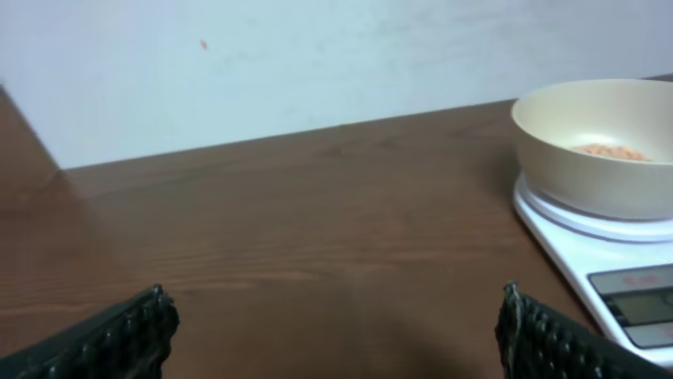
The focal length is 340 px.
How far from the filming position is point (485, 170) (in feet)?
1.378

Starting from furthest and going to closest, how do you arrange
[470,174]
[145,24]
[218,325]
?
[145,24], [470,174], [218,325]

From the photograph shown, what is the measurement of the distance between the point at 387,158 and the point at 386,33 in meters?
0.206

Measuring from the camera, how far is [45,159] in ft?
2.020

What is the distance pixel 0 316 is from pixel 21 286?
0.040 meters

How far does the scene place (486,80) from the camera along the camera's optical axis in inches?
22.72

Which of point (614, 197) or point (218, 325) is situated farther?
point (218, 325)

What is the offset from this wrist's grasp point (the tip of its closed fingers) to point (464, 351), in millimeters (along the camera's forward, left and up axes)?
(143, -89, -79)

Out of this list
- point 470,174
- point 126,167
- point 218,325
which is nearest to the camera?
point 218,325

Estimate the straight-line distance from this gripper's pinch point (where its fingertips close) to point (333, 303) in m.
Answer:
0.205

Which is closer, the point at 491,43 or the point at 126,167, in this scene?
the point at 491,43

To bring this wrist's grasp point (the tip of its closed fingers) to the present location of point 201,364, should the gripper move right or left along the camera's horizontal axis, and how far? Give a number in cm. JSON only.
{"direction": "left", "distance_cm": 10.6}

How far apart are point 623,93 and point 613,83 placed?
0.013 m

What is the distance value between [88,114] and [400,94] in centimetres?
53.8

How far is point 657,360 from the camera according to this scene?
20.2cm

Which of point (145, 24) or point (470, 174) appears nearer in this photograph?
point (470, 174)

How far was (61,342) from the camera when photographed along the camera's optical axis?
0.061 meters

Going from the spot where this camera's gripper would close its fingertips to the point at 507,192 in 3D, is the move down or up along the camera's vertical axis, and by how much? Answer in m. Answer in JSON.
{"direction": "up", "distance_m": 0.031}

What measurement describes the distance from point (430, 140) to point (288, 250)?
0.910 ft

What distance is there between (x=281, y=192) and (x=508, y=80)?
0.430m

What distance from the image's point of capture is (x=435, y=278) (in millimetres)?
295

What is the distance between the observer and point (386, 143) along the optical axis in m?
0.521

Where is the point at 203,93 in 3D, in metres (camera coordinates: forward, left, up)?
(0.573, 0.228, 0.163)

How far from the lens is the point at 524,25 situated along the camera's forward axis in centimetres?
53.3

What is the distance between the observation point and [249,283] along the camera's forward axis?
12.82 inches

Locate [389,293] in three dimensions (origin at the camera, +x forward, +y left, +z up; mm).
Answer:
(290, -43, -87)

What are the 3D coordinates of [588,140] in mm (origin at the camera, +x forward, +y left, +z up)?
(352, -259, 51)
